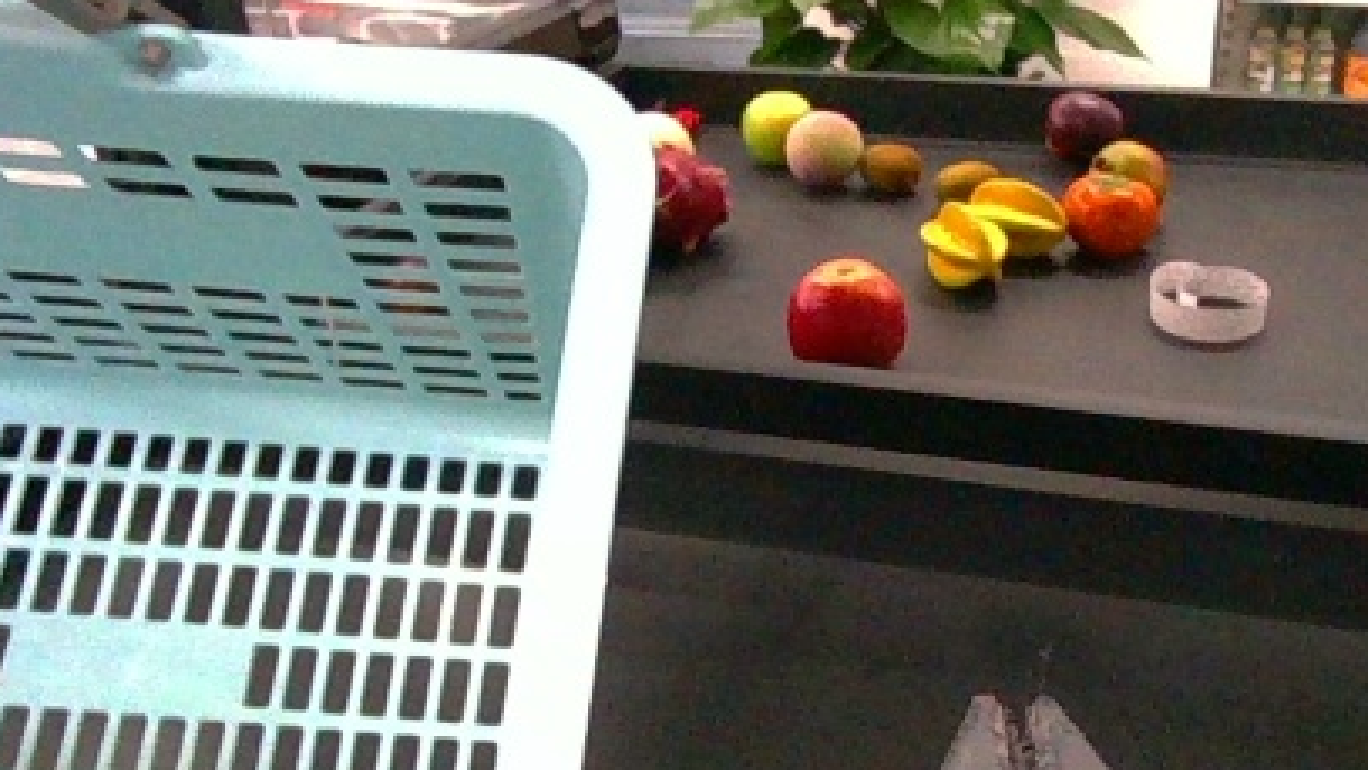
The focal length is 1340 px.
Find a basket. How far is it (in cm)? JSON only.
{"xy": [216, 364], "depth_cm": 49.1}
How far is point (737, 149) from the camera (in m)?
1.452
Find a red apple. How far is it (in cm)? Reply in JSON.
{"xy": [845, 304], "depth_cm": 99.9}
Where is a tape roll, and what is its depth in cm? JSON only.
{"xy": [1201, 304], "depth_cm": 109.8}
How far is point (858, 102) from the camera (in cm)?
151.0
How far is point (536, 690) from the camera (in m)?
0.283
